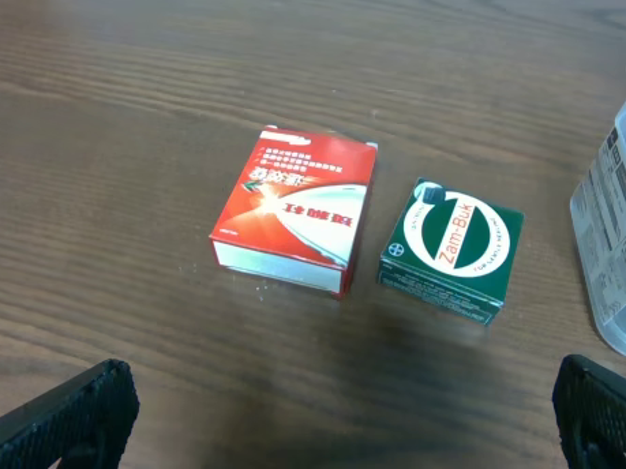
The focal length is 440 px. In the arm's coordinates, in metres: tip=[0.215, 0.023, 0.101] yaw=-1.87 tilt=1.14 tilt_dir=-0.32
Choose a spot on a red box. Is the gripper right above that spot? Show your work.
Red box: at (287, 224)
Going straight down, the gripper lands: below the picture
Error right in the picture ≈ -0.020 m
Error up in the picture ≈ 0.109 m
Picture right, in the arm's axes = (cos(yaw), sin(yaw)) = (cos(-1.87), sin(-1.87)) = (-0.295, -0.956)
Picture up, in the arm's axes = (-sin(yaw), cos(yaw)) = (0.956, -0.295)
Move = error right × picture right + error up × picture up = -0.020 × (-0.295, -0.956) + 0.109 × (0.956, -0.295) = (0.110, -0.013) m
New position = tip + move = (0.215, 0.023) + (0.110, -0.013) = (0.325, 0.010) m
Distance to move = √(0.110² + (-0.013)²) = 0.111 m
Lined up (within 0.02 m)? 0.111 ≥ 0.02, so no
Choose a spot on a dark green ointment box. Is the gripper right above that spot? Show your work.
Dark green ointment box: at (450, 248)
Going straight down, the gripper lands: below the picture
Error right in the picture ≈ 0.065 m
Error up in the picture ≈ 0.099 m
Picture right, in the arm's axes = (cos(yaw), sin(yaw)) = (cos(-1.87), sin(-1.87)) = (-0.295, -0.956)
Picture up, in the arm's axes = (-sin(yaw), cos(yaw)) = (0.956, -0.295)
Move = error right × picture right + error up × picture up = 0.065 × (-0.295, -0.956) + 0.099 × (0.956, -0.295) = (0.075, -0.091) m
New position = tip + move = (0.215, 0.023) + (0.075, -0.091) = (0.290, -0.068) m
Distance to move = √(0.075² + (-0.091)²) = 0.118 m
Lined up (within 0.02 m)? 0.118 ≥ 0.02, so no
